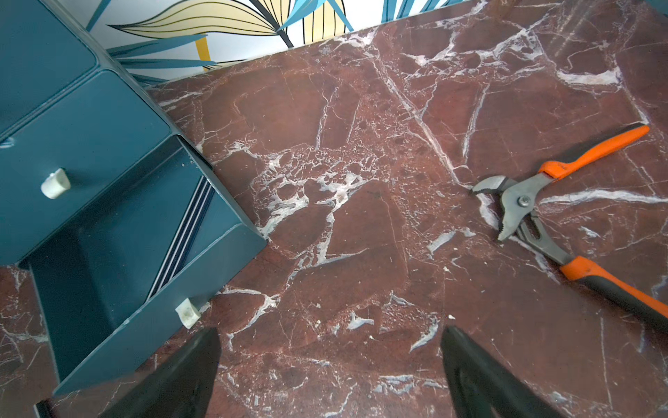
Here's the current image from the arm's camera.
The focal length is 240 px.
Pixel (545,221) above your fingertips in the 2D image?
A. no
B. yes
B
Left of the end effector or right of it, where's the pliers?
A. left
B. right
B
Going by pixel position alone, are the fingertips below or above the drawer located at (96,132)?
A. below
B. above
A
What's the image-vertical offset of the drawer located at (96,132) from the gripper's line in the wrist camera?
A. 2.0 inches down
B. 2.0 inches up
B
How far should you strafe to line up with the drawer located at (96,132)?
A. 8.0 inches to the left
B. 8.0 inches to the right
A
